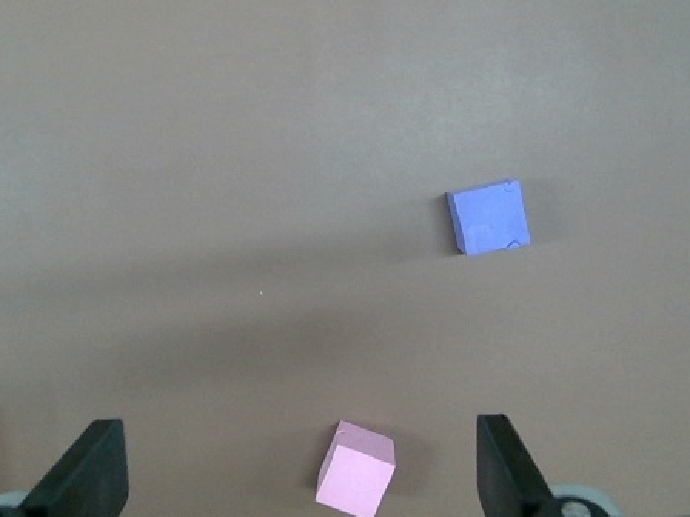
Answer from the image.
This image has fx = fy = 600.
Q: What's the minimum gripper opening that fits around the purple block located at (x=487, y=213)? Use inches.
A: 2.5 inches.
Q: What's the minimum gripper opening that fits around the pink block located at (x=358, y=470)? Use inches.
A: 2.5 inches.
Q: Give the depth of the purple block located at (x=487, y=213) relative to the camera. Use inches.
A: 21.5 inches.
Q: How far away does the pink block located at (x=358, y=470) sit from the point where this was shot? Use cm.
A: 56.4 centimetres.
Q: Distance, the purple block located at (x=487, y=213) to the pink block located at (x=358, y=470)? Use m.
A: 0.272 metres.
